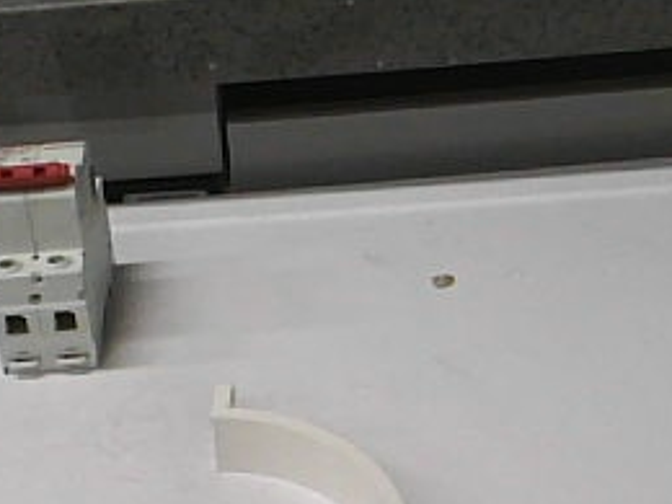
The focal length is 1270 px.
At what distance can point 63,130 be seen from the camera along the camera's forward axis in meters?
0.556

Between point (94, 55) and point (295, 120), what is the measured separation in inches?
3.68

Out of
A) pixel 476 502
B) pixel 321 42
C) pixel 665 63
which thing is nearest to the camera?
pixel 476 502

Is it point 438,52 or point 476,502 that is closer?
point 476,502

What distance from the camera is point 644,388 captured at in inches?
16.98

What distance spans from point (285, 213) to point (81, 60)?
109 mm

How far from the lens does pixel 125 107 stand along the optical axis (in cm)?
55.3

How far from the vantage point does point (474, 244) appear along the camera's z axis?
0.522m

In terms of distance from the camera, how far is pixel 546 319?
472 millimetres

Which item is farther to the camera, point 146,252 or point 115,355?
point 146,252

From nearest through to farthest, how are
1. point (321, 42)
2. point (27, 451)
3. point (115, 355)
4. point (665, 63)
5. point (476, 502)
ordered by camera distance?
point (476, 502)
point (27, 451)
point (115, 355)
point (321, 42)
point (665, 63)

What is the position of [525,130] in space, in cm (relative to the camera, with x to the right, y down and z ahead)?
(8.2, -5.3, 57.1)

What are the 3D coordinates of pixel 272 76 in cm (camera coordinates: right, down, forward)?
(-2.7, -7.3, 53.3)

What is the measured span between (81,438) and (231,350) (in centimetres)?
7.0

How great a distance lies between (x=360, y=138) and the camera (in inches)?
22.37

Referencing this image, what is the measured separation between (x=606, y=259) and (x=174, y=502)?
0.207 meters

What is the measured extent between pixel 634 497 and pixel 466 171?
0.225 metres

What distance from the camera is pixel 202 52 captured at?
527 mm

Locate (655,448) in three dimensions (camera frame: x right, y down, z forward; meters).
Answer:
(0.097, 0.061, 0.403)

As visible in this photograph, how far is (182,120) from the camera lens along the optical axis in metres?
0.560

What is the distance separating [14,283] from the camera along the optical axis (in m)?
0.434

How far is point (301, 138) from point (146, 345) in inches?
5.54
